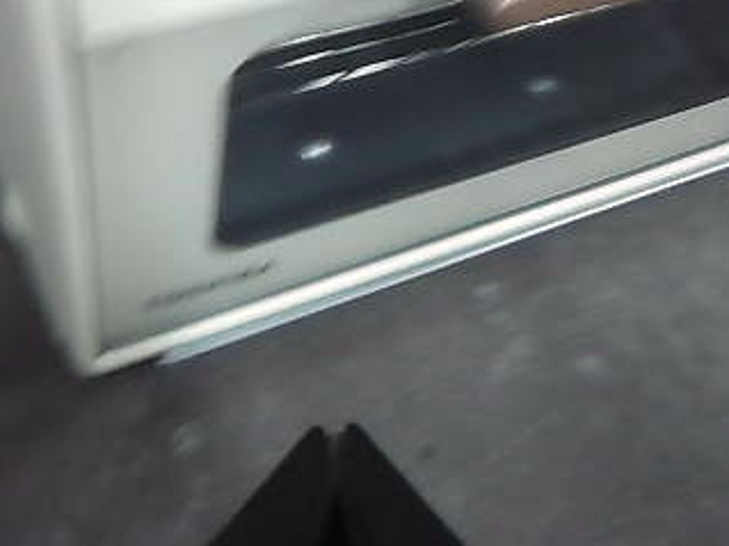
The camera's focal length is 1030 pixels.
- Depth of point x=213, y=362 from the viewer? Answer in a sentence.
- Its depth is about 35.4 cm.
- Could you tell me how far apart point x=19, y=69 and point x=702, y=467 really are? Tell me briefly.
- 26.5 cm or so.
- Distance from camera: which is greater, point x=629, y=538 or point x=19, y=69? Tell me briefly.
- point x=629, y=538
